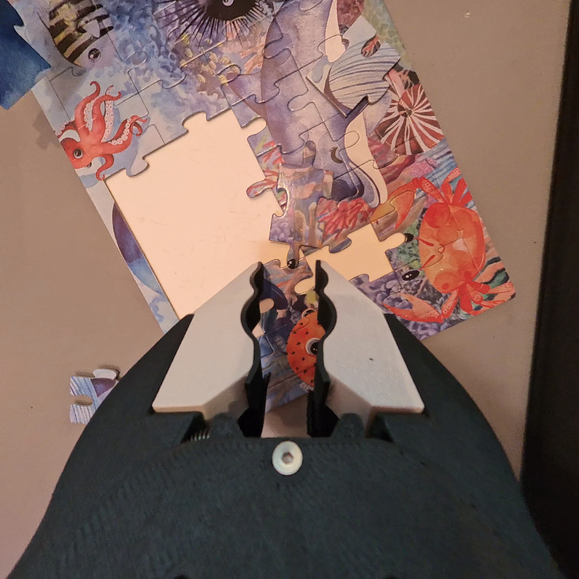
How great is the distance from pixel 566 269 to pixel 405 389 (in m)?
0.162

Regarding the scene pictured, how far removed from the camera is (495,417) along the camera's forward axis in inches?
6.38

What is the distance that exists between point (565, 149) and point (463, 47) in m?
0.087

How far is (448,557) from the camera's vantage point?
3.8 cm

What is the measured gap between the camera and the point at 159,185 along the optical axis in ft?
0.515

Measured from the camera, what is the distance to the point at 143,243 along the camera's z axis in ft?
0.526

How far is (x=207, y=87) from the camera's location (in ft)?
0.496

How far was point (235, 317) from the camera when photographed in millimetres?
92

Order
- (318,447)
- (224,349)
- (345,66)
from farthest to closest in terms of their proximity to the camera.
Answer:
(345,66) → (224,349) → (318,447)

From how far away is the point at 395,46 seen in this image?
0.482 ft

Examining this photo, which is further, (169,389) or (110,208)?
(110,208)

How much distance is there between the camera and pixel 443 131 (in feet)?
0.492

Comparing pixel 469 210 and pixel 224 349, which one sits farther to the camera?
pixel 469 210

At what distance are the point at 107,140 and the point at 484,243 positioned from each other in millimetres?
248

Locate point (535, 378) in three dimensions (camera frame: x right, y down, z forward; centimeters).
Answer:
(15.9, 5.8, 15.7)

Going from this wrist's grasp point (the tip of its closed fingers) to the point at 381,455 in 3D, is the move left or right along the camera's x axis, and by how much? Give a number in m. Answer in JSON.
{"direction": "right", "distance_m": 0.019}

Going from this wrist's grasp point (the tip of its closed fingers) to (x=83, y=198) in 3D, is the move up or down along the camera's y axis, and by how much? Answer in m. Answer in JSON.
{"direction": "up", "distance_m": 0.044}

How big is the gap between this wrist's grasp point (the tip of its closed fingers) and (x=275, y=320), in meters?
0.039

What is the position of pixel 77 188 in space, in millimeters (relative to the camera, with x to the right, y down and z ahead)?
(-139, -66, 159)

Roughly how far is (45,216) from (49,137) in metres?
0.051

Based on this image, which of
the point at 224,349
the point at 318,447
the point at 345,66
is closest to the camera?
the point at 318,447

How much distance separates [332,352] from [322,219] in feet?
0.333

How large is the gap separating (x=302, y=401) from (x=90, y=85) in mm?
246

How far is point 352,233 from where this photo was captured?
0.511ft

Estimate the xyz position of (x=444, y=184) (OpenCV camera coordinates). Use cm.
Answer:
(9.7, -6.5, 15.2)

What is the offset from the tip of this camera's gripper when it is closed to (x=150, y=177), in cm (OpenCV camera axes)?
(-9.0, -5.7, 0.5)

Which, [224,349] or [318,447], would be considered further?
[224,349]
